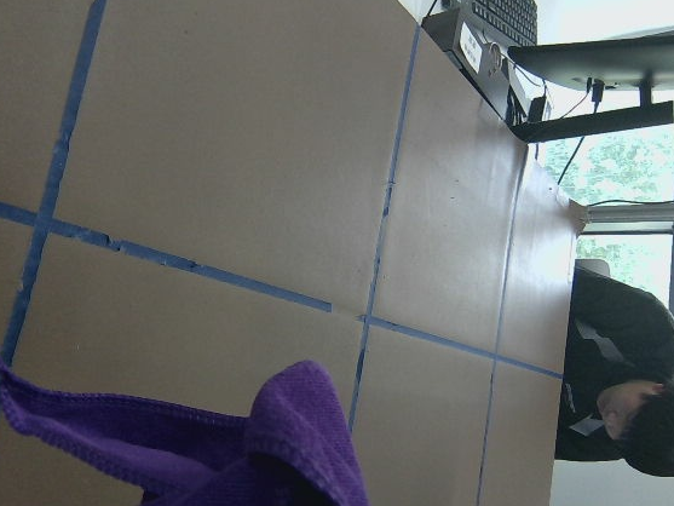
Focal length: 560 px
Input: Point x=482, y=282 or point x=547, y=410: which one is nearer the camera?
Output: point x=482, y=282
Input: Tell me how far into the scene point x=505, y=134 sits, measured from the camera.
Output: approx. 100.5 cm
Input: camera to point x=269, y=386 distance pls
Output: approx. 18.4 cm
Input: Looking at this photo, what's the depth of point x=272, y=59?
Output: approx. 55.2 cm
Input: Between point x=271, y=143 and point x=564, y=124, what's closest to the camera?
Output: point x=271, y=143
Input: Tell me the distance between point x=505, y=134 and point x=547, y=410.
Output: approx. 61.7 cm
